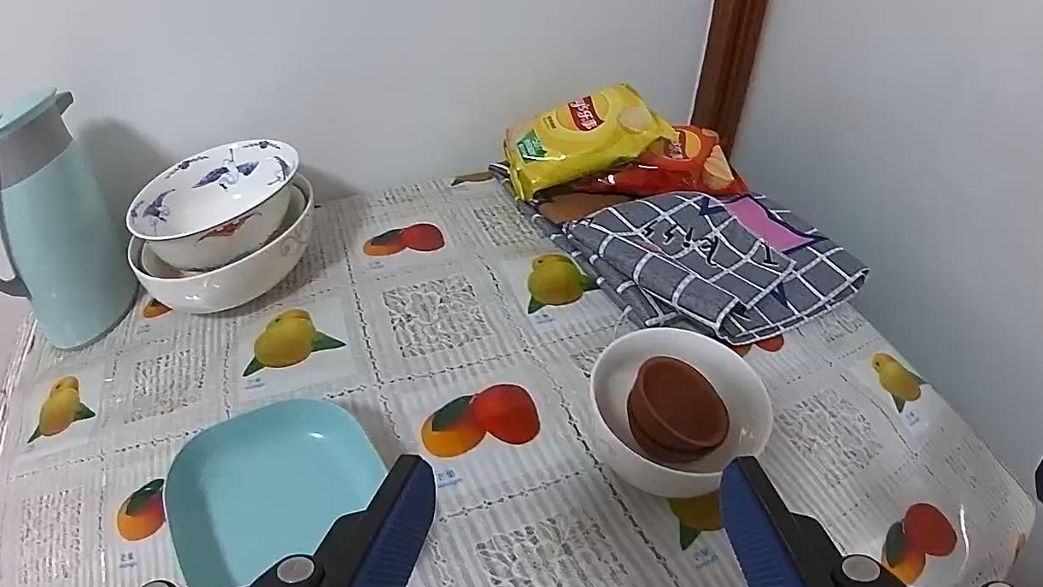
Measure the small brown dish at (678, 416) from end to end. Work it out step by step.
Real size ≈ 7.3 cm
Endpoints: (647, 359), (699, 458)
Size in pixels = √((699 - 647)² + (458 - 359)²) = 112 px
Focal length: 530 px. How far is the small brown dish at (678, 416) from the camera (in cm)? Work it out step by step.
Depth = focal length · real size / size in pixels = 530 · 7.3 / 112 = 34.5 cm
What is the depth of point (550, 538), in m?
0.305
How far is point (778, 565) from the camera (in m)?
0.080
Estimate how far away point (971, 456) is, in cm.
37.4
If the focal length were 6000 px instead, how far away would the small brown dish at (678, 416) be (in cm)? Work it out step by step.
Depth = focal length · real size / size in pixels = 6000 · 7.3 / 112 = 391.1 cm
